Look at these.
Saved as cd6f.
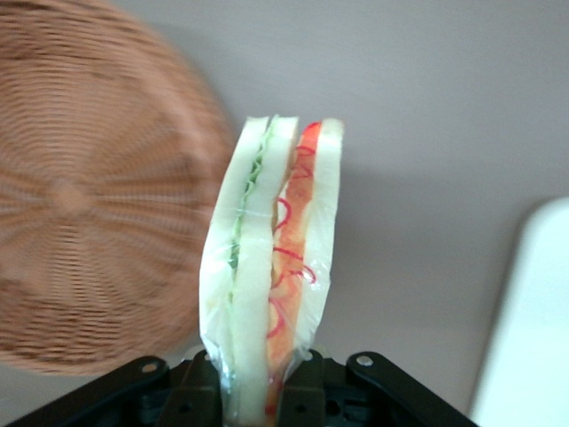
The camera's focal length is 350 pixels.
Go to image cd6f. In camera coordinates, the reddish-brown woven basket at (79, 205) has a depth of twenty-nine centimetres.
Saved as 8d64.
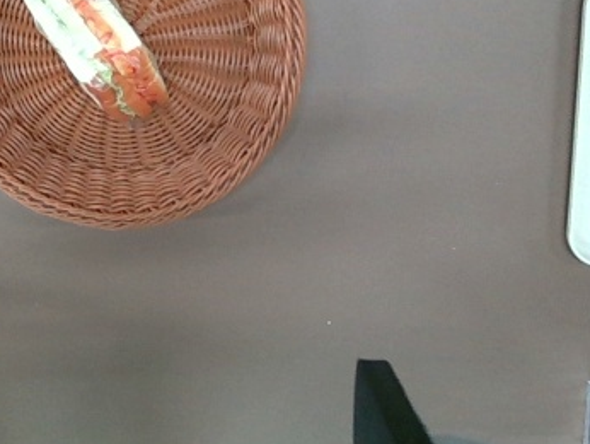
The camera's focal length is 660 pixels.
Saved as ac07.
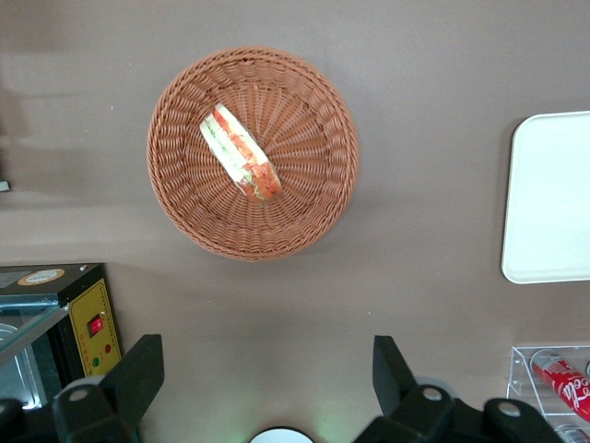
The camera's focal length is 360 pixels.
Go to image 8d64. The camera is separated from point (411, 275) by sixty-three centimetres.
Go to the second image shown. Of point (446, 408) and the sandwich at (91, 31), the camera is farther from point (446, 408).
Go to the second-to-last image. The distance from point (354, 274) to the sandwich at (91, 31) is thirty-three centimetres.
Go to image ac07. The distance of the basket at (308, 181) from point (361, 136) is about ten centimetres.
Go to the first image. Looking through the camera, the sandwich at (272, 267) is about eleven centimetres away.
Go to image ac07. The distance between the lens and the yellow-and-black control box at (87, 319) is fifty-four centimetres.
